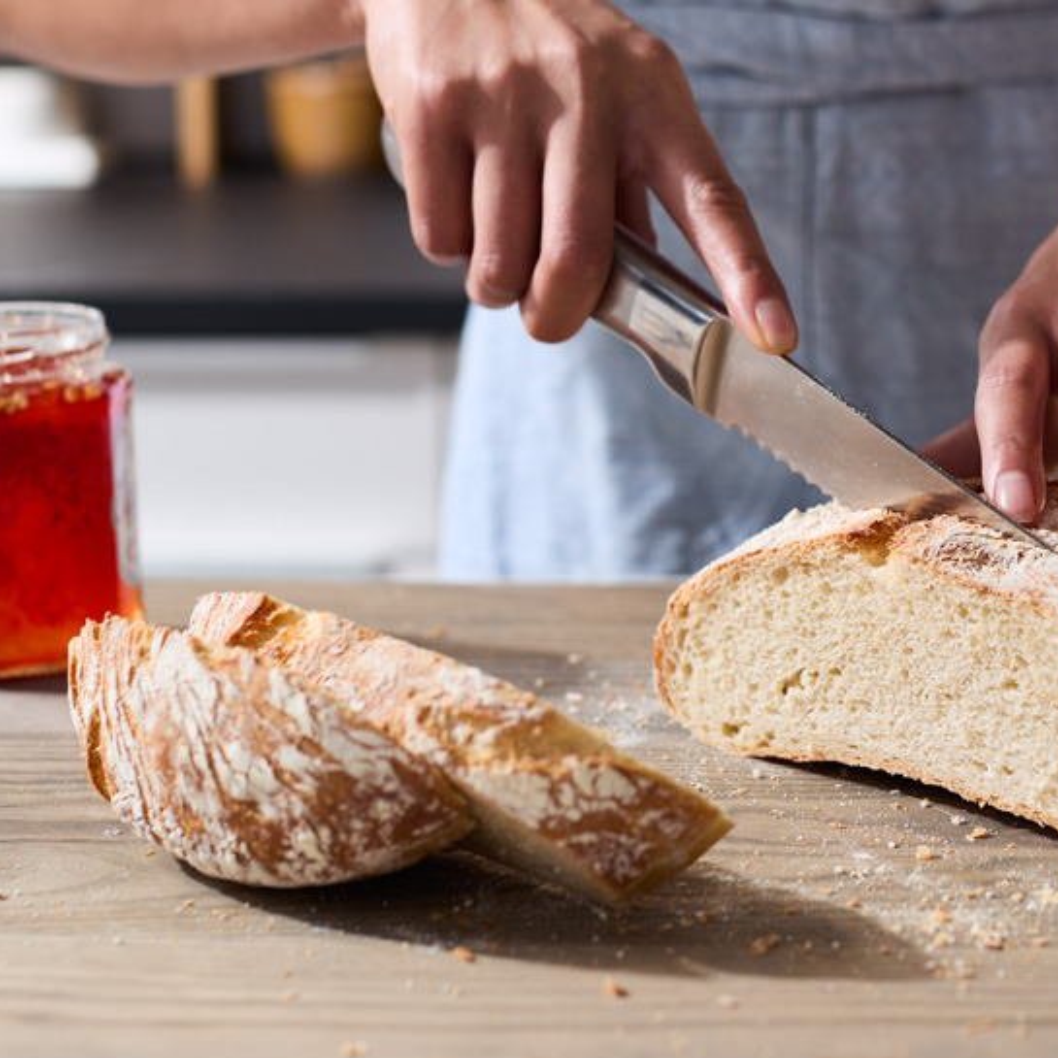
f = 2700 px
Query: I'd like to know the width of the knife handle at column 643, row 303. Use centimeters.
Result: 2.6cm
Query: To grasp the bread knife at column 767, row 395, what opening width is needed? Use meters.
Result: 0.026m
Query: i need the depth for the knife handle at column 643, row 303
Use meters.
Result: 0.813m
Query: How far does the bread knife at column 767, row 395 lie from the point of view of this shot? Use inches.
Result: 32.2in
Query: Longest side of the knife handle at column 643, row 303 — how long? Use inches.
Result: 4.8in
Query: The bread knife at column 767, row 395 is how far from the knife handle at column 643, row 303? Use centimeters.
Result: 4.6cm
